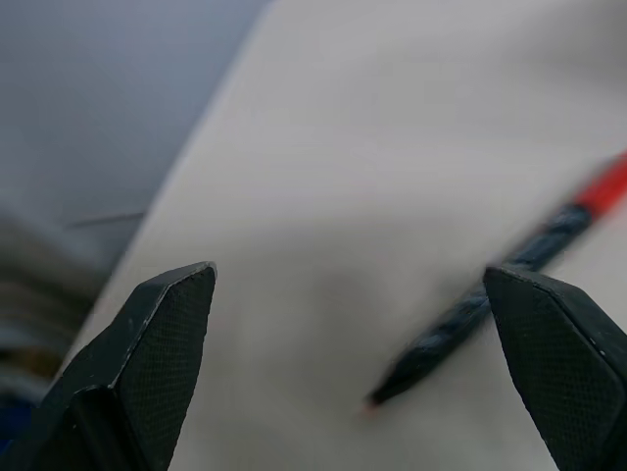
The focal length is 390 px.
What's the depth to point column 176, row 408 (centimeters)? 7.4 cm
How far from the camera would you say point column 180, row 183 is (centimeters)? 21.6 cm
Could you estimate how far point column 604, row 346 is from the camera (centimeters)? 6.1 cm
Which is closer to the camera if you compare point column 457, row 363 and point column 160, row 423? point column 160, row 423
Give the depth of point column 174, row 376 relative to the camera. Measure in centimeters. 7.3 cm
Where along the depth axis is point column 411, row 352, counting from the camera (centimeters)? 11.4 cm
